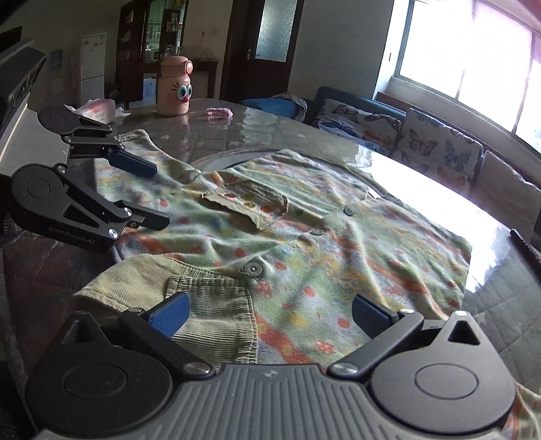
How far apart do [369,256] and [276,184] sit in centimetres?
15.0

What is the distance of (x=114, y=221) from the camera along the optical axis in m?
0.153

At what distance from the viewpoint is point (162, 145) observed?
37.4cm

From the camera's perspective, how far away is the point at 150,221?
190 millimetres

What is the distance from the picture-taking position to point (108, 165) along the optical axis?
0.292 meters

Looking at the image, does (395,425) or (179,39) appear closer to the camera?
(395,425)

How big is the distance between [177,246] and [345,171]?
313mm

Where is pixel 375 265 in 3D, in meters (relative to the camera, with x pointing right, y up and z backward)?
(0.099, -0.029, -0.222)

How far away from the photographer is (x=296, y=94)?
77.76 inches

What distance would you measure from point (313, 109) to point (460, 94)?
1.593m

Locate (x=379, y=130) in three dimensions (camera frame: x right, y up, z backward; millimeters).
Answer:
(761, 723, -1523)

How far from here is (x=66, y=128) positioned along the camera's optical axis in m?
0.147

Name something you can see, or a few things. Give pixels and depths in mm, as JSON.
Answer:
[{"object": "pink cartoon bottle", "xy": [175, 86], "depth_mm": 482}, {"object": "jacket", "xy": [338, 244], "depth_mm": 237}, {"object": "pink clip", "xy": [220, 113], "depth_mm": 543}, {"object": "tissue pack", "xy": [98, 110], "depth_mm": 402}, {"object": "collar", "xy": [210, 304], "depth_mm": 159}]

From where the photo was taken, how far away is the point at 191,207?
0.793 ft

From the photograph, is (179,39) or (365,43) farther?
(179,39)

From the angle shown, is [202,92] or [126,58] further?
[126,58]

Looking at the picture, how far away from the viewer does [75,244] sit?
4.97 inches

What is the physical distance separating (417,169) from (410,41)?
63.35 inches
